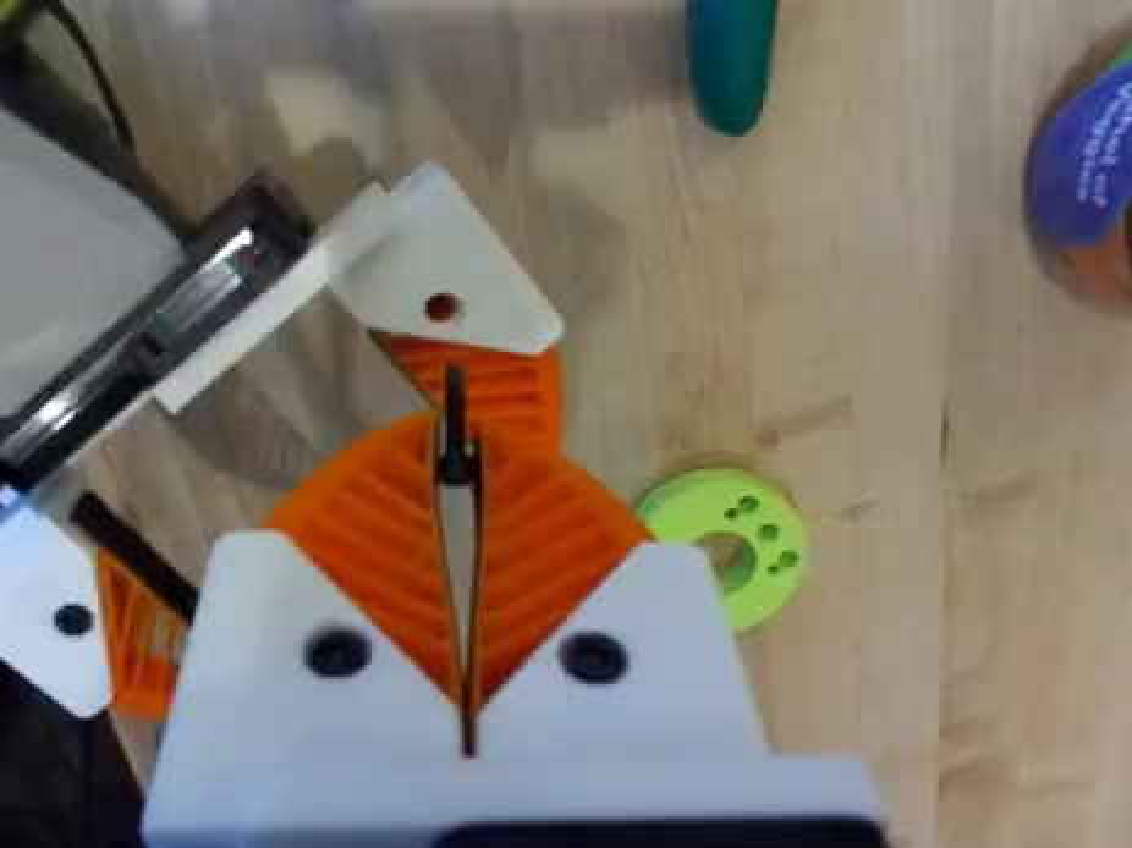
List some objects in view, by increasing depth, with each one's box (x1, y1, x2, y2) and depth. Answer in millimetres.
- teal handle: [687, 0, 777, 137], 336 mm
- lime green plastic disc: [636, 469, 809, 633], 432 mm

